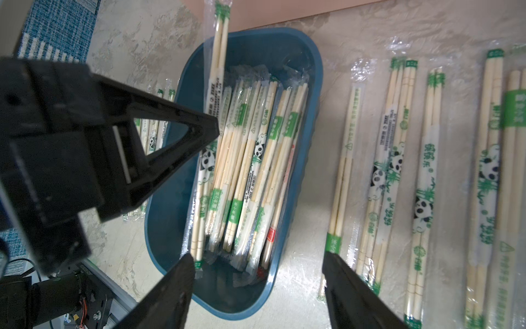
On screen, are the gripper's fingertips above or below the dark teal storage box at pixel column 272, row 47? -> Below
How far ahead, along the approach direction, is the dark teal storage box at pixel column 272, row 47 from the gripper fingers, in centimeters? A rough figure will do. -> Around 16cm
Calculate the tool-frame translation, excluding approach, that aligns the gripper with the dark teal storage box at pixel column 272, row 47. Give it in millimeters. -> Right 12mm, up 102mm
